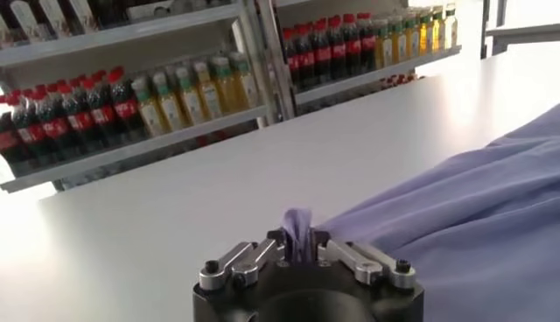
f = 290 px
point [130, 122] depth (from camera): 984 mm
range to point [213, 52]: 1332 mm
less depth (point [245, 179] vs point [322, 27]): point [245, 179]
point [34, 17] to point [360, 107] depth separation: 261 mm
